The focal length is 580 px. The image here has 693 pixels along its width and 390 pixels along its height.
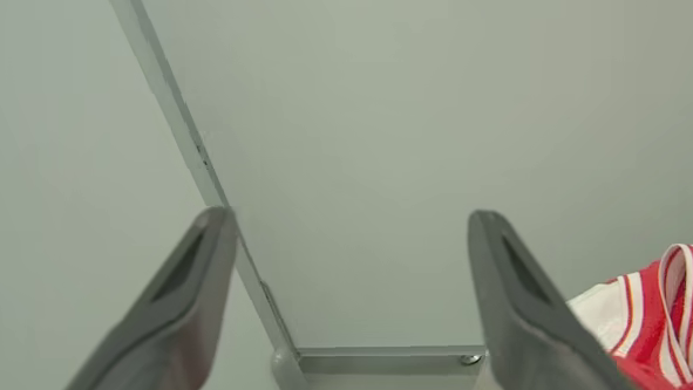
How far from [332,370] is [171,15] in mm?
691

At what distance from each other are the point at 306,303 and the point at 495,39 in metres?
0.58

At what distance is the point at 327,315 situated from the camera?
1.05 metres

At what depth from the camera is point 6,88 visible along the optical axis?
1.739 feet

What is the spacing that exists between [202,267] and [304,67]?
0.79 meters

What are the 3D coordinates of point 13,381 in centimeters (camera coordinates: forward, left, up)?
(50.1, 29.9, -16.7)

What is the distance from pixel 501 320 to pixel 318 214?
0.87 m

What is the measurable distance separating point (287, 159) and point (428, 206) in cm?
24.0

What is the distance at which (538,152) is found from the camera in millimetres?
764

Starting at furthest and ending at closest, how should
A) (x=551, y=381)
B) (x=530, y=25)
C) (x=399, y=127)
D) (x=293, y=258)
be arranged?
(x=293, y=258) → (x=399, y=127) → (x=530, y=25) → (x=551, y=381)

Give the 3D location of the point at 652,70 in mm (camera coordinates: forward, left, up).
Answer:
(670, -357, 146)

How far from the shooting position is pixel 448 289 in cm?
91.8

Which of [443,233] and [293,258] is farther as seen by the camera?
[293,258]

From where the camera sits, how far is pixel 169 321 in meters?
0.08

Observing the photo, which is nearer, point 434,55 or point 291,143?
point 434,55

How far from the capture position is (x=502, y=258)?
93 mm

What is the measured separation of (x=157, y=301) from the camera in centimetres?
8.1

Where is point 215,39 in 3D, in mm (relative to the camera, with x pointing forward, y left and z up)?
(885, 204, 244)

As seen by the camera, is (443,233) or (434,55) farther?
(443,233)

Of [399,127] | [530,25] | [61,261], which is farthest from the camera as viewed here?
[399,127]

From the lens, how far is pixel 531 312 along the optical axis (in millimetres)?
81

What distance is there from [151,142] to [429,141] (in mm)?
379

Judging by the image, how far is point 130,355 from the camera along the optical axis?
0.07m
